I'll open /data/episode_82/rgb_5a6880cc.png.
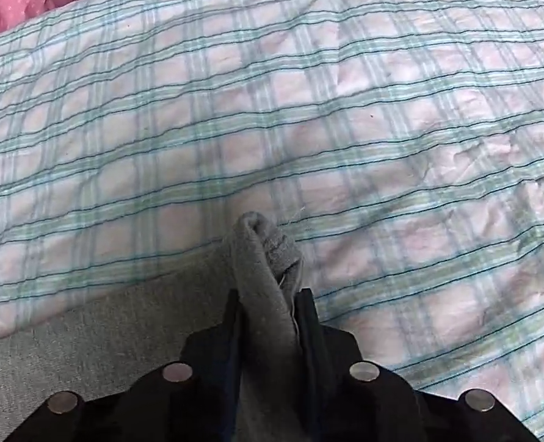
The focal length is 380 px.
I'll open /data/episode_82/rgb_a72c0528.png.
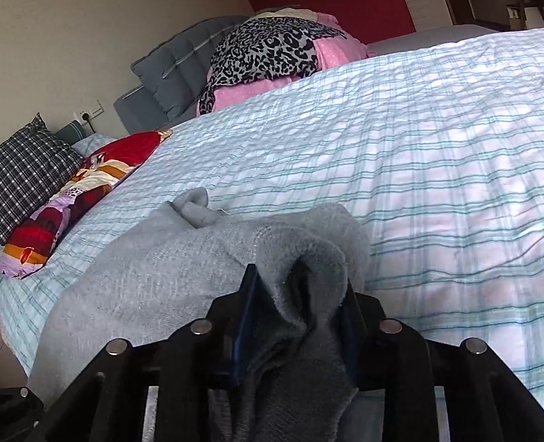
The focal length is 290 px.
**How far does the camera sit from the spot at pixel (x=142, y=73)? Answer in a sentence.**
The depth is 127.8 cm.

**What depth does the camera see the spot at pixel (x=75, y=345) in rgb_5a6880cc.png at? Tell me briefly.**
Roughly 12.7 cm from the viewpoint.

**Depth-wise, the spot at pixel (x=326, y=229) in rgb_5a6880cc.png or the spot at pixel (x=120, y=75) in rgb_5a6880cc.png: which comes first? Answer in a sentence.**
The spot at pixel (x=326, y=229) in rgb_5a6880cc.png is nearer the lens.

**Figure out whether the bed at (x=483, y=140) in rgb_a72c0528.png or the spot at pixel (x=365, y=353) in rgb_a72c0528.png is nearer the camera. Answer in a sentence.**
The spot at pixel (x=365, y=353) in rgb_a72c0528.png is closer.

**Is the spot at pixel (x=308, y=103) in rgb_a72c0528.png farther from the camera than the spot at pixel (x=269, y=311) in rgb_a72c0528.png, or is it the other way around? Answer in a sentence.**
That's the spot at pixel (x=308, y=103) in rgb_a72c0528.png.

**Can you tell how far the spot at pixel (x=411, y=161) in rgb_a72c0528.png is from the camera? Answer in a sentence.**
I'd estimate 25.6 cm.

